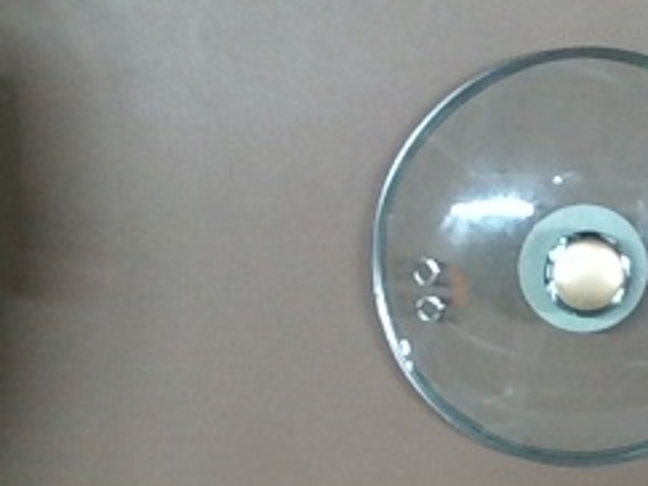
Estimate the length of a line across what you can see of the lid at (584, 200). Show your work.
True size ≈ 24.0 cm
Edges: (584, 49), (584, 463)
Apparent size = 463 − 49 = 414 px
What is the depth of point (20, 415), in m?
0.624
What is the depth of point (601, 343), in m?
0.607
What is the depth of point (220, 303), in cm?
61.1
